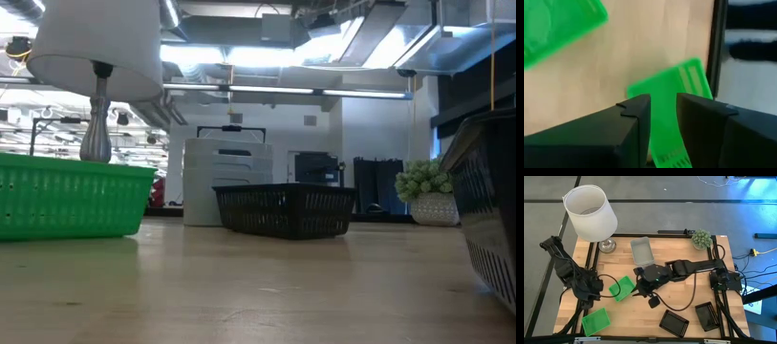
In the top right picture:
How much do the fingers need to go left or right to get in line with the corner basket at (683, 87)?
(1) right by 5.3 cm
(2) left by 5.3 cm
1
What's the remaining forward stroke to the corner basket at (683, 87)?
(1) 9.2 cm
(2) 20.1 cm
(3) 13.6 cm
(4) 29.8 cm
2
